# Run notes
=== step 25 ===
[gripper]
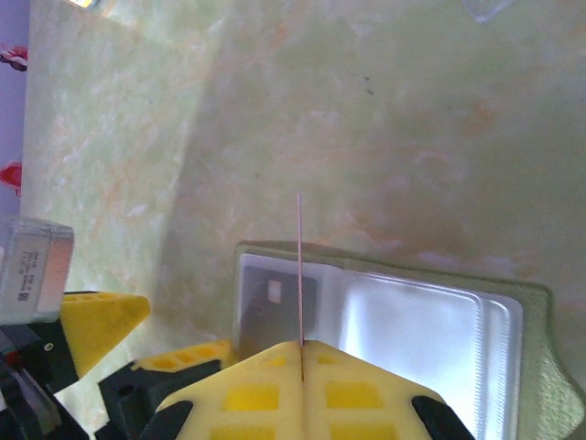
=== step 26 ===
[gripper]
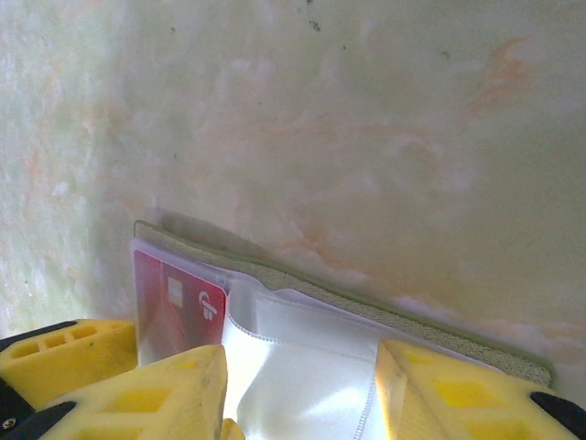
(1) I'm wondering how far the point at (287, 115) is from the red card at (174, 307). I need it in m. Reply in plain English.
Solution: The red card at (174, 307) and the point at (287, 115) sit about 0.091 m from each other.
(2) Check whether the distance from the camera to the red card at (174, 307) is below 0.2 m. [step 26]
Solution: yes
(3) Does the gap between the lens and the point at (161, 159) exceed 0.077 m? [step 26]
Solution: yes
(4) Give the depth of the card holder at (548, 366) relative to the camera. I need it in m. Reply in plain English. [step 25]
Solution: The distance between the lens and the card holder at (548, 366) is 0.122 m.
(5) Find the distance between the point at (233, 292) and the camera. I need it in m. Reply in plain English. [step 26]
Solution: The camera depth at the point at (233, 292) is 0.122 m.
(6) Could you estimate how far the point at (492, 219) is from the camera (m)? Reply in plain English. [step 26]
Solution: The point at (492, 219) has a depth from the camera of 0.079 m.
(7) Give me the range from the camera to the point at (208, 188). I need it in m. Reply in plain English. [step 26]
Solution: From the look of it, the point at (208, 188) is 0.138 m from the camera.
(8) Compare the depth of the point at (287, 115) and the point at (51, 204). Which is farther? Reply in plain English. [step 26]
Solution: In terms of distance to the camera, between the point at (287, 115) and the point at (51, 204) the larger belongs to the point at (51, 204).
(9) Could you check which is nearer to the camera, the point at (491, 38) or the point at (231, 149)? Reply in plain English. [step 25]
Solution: In the depth comparison of the point at (491, 38) and the point at (231, 149), the closer one is the point at (491, 38).
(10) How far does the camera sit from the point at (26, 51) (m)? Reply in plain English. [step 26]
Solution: Relative to the camera, the point at (26, 51) sits at a depth of 0.224 m.
